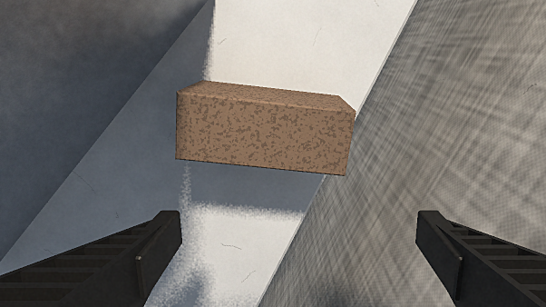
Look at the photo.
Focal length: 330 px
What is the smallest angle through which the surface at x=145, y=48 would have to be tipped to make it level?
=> 90 deg
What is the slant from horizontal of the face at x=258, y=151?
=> 0 deg
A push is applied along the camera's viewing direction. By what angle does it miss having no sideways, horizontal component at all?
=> 18 deg
